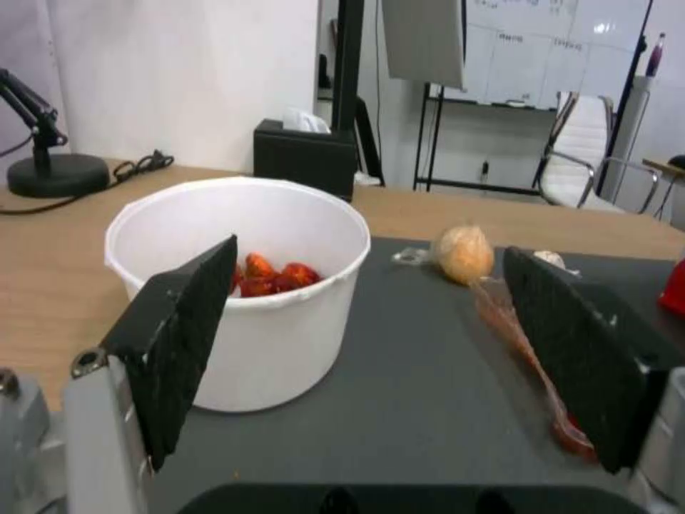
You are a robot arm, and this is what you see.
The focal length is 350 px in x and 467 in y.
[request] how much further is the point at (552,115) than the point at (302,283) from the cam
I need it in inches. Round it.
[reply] 103 inches.
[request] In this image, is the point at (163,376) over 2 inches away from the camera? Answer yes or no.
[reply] Yes.
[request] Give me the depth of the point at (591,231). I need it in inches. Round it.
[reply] 29 inches.
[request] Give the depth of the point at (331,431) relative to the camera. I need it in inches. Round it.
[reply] 11 inches.
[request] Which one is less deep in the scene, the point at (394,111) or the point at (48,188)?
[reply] The point at (48,188).
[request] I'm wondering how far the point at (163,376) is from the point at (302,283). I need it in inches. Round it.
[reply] 12 inches.
